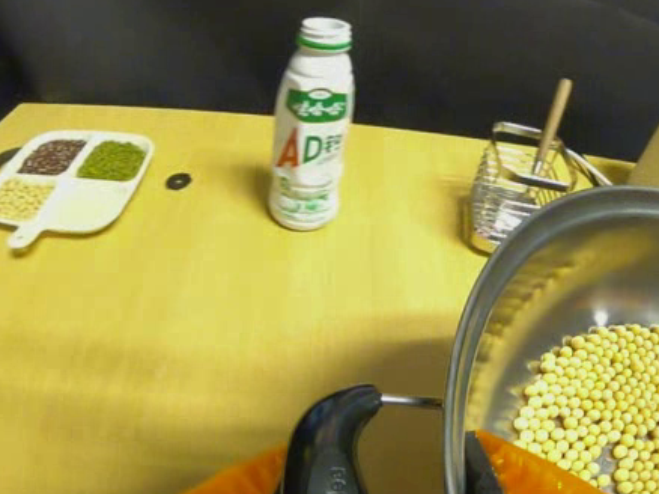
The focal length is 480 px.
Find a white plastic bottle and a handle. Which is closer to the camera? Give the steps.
White plastic bottle: at (319, 82), depth: about 34.3 cm
Handle: at (560, 97), depth: about 44.9 cm
Comparison: 34.3 < 44.9
Closer to the camera: white plastic bottle
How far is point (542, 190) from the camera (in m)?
0.44
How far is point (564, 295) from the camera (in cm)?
22.2
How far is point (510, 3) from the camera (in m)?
0.60
